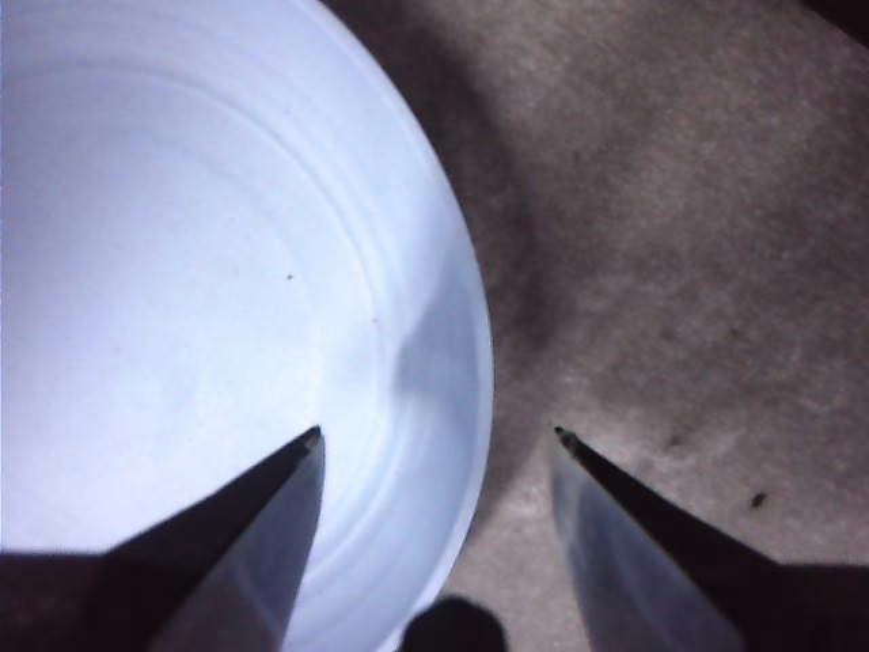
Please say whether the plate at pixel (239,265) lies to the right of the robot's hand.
No

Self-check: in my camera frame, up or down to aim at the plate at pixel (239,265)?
Up

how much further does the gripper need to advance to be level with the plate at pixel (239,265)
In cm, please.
3.2 cm

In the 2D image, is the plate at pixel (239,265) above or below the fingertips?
Above

